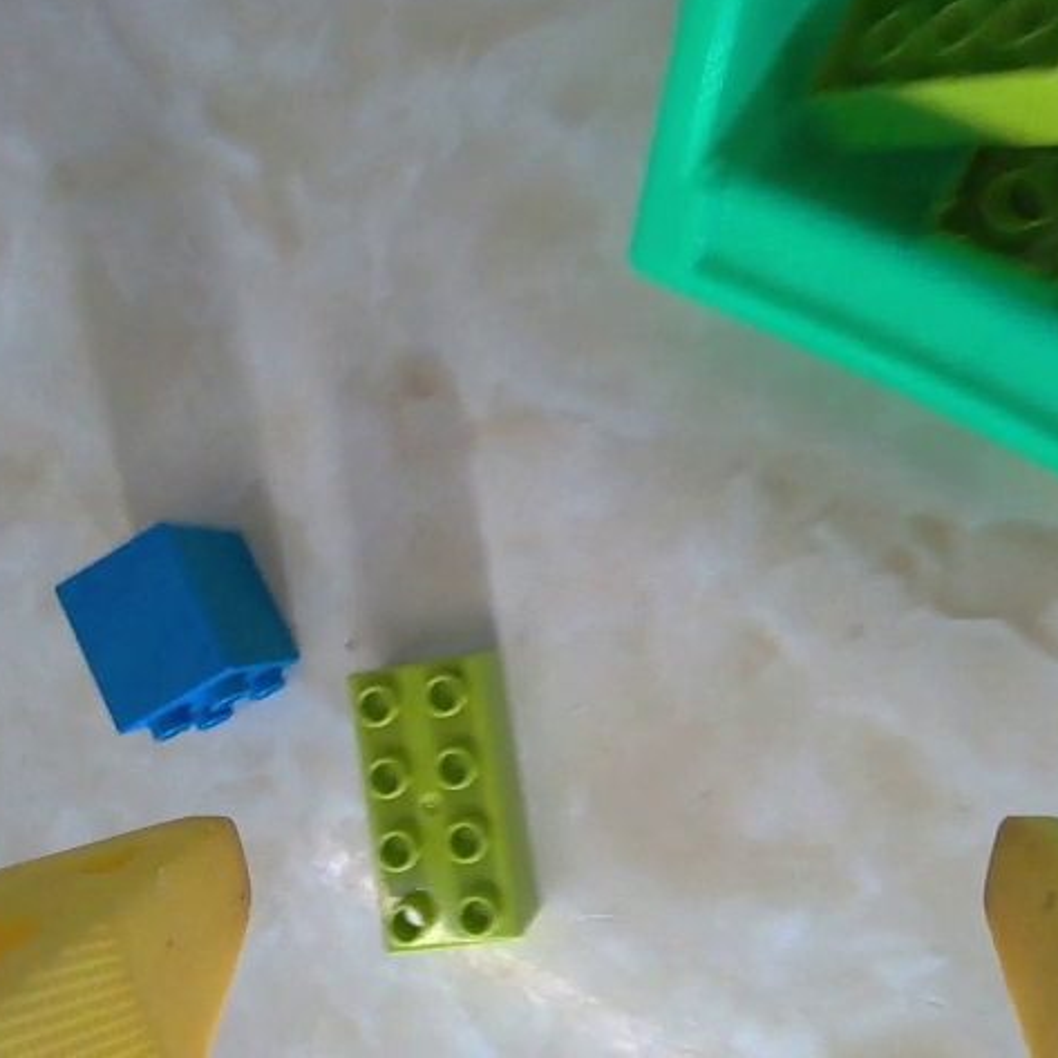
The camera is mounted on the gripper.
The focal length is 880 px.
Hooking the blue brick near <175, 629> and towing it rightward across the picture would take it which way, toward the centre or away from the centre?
toward the centre
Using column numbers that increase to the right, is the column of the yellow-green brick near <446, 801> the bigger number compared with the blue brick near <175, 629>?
yes
